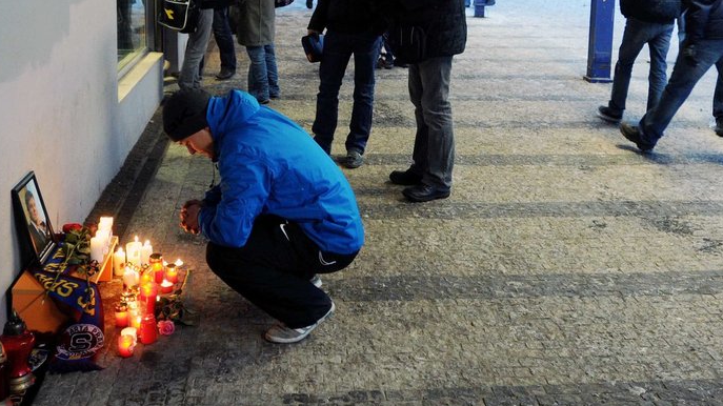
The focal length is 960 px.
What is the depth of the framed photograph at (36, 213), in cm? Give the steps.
Opposite edges: (24, 175), (41, 263)
Physical size ≈ 37.5 cm
Size in pixels = √((41 − 24)² + (263 − 175)²) = 90 px
Depth = focal length × physical size ÷ size in pixels = 960 × 37.5 ÷ 90 = 400.0 cm
